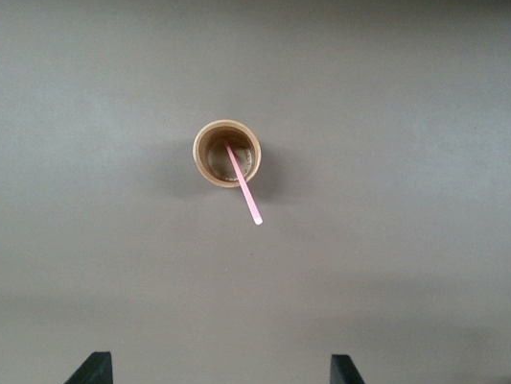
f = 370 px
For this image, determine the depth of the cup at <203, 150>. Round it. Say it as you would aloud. forty-nine centimetres
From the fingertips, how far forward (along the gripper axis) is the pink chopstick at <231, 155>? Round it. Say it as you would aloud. thirty-six centimetres
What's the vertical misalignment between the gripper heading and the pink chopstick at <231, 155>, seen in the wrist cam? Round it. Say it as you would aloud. twelve centimetres up
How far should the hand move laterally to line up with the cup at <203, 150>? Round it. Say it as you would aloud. five centimetres to the left
